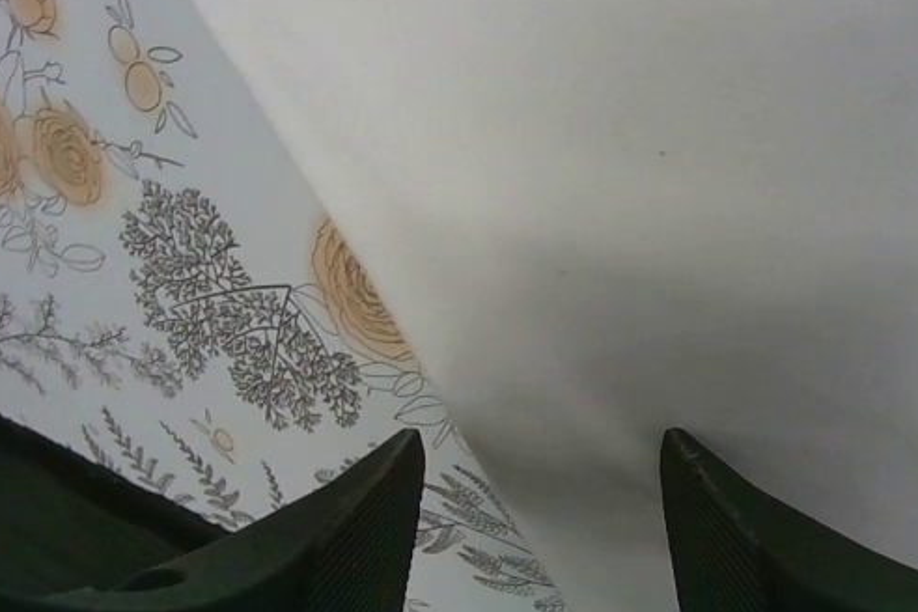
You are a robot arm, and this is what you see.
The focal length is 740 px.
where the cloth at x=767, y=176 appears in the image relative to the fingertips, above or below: above
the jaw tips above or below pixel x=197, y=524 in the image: above
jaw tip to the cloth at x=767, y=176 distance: 68 mm
